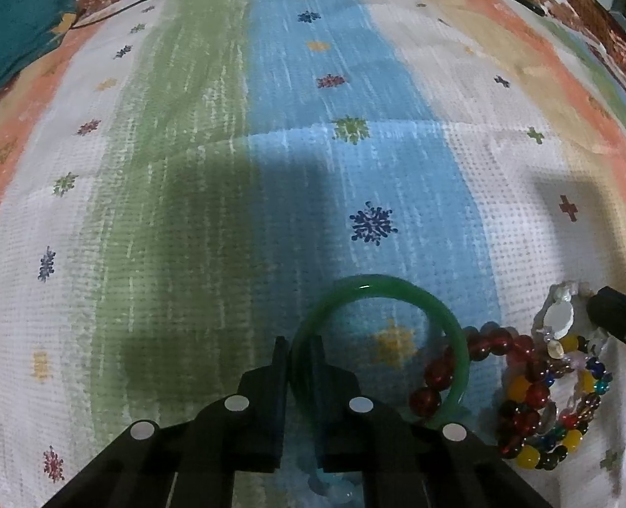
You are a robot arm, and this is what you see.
Checking: how far is pixel 90,101 from my camera right now?
That's 18.4 cm.

How far into the scene is pixel 482,408, counting from the camera?
About 11.3 cm from the camera.

Quick sanity check: pixel 89,146 more than 40 cm out from the camera?
No.

Can you tell how much farther the camera is from pixel 459,144 than from pixel 173,333?
About 4.1 cm.

What distance separates pixel 90,101 from pixel 482,408?
approx 34.8 cm

